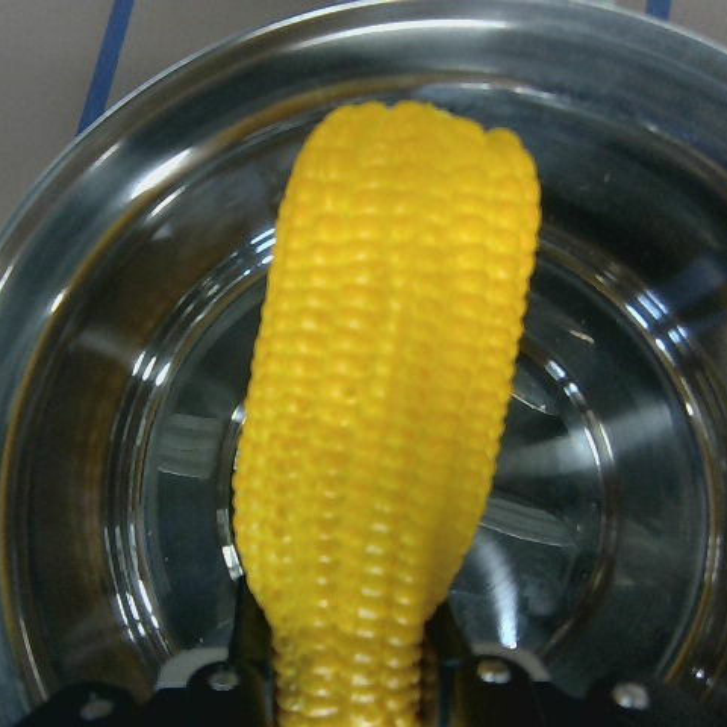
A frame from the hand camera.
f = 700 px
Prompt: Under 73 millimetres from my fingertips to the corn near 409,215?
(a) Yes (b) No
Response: b

